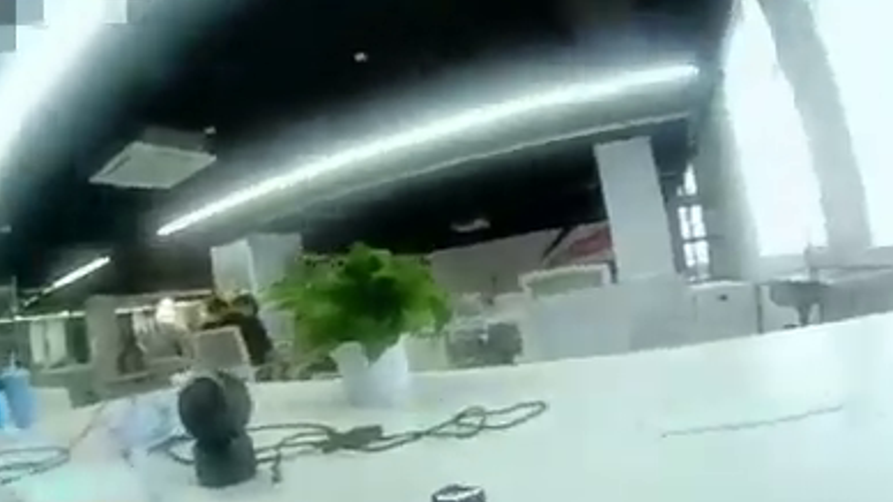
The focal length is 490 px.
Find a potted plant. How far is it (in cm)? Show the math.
Pixel: (357, 300)
Edge pixels: (325, 353), (425, 261)
Size in pixels = √((425 - 325)² + (353 - 261)²) = 136 px
True size ≈ 25.7 cm
Distance = focal length · true size / size in pixels = 490 · 25.7 / 136 = 92.6 cm
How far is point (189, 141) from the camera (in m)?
3.42
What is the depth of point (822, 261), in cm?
201.5
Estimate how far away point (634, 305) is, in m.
1.35
